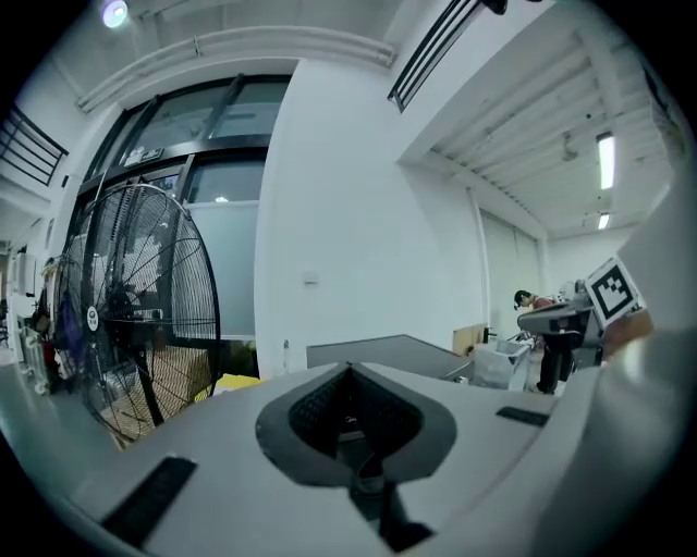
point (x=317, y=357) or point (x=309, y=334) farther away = point (x=309, y=334)
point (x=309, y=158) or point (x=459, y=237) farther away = point (x=459, y=237)
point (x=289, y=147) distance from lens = 1.102 m
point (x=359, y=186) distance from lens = 1.241 m
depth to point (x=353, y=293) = 1.169 m
